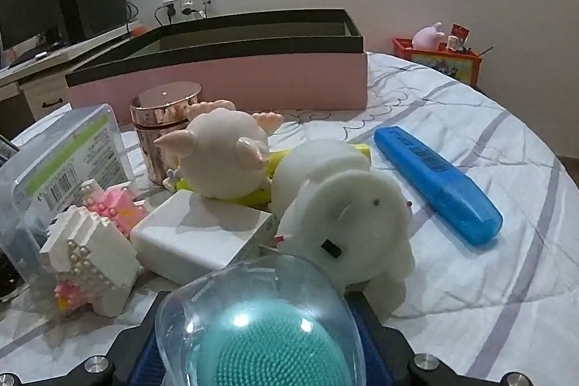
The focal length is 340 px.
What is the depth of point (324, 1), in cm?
113.4
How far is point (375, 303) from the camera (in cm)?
11.2
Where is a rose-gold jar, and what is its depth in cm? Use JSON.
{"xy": [164, 119], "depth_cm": 17.4}
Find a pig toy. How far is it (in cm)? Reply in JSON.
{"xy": [221, 157], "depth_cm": 12.9}
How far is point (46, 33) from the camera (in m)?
1.27
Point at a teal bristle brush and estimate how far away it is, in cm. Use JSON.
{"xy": [281, 381], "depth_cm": 7.1}
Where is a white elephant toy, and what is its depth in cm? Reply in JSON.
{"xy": [352, 223], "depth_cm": 9.8}
